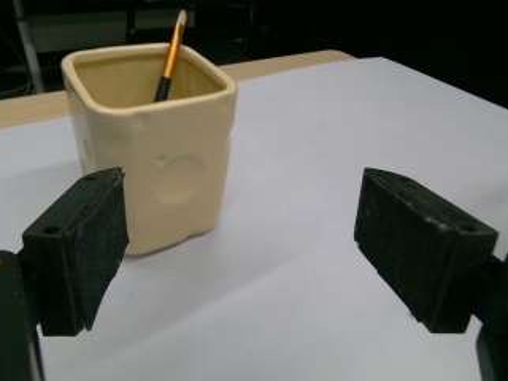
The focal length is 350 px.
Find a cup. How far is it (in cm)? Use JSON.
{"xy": [162, 138], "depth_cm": 17.3}
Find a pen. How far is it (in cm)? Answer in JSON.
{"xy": [175, 46], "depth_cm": 22.6}
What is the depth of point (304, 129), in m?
0.380
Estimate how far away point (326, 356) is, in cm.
19.1
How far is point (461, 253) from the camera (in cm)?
7.0
